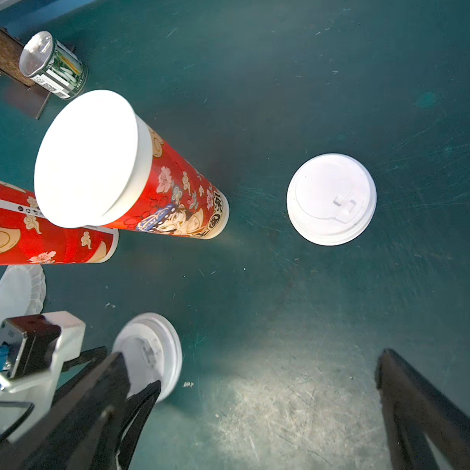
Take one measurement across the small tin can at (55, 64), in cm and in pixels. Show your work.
Physical span ≈ 7.0 cm
Edges: (39, 84), (68, 50)
Span in pixels = √((68 − 39)² + (84 − 50)²) = 45 px
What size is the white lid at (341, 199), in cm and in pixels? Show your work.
Physical span ≈ 8.8 cm
Edges: (287, 199), (376, 199)
Span in pixels = 376 − 287 = 89 px
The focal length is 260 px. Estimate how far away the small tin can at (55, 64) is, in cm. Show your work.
Distance = focal length × physical span / span in pixels = 260 × 7.0 / 45 = 40.4 cm
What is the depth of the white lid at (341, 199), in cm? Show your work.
Distance = focal length × physical span / span in pixels = 260 × 8.8 / 89 = 25.7 cm
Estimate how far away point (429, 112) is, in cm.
27.1
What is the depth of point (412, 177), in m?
0.264
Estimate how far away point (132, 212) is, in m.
0.177
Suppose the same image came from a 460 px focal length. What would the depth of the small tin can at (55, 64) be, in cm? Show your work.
Distance = focal length × physical span / span in pixels = 460 × 7.0 / 45 = 71.6 cm
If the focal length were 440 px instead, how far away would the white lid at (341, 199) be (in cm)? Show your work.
Distance = focal length × physical span / span in pixels = 440 × 8.8 / 89 = 43.5 cm
